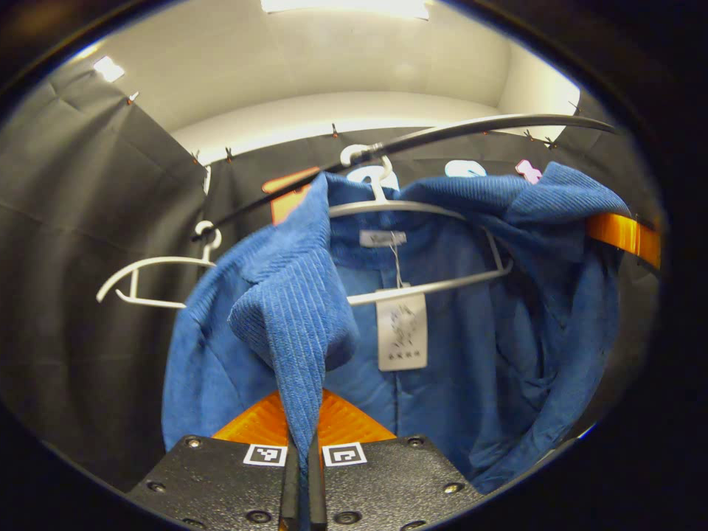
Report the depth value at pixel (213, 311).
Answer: 16.4 centimetres
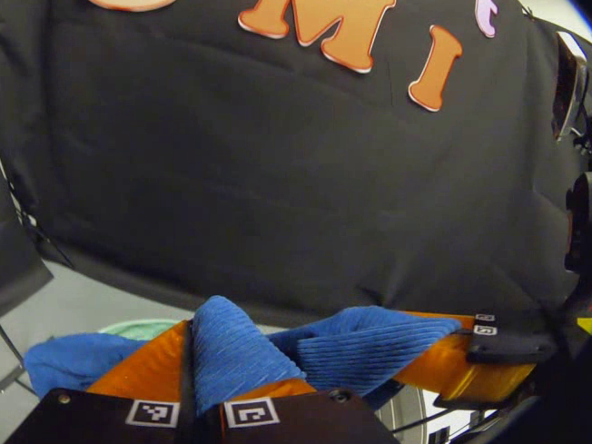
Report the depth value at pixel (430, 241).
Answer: 93.8 centimetres
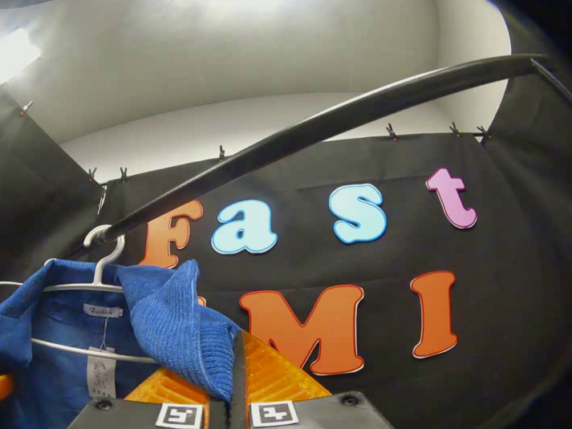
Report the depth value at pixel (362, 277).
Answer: 78.7 centimetres
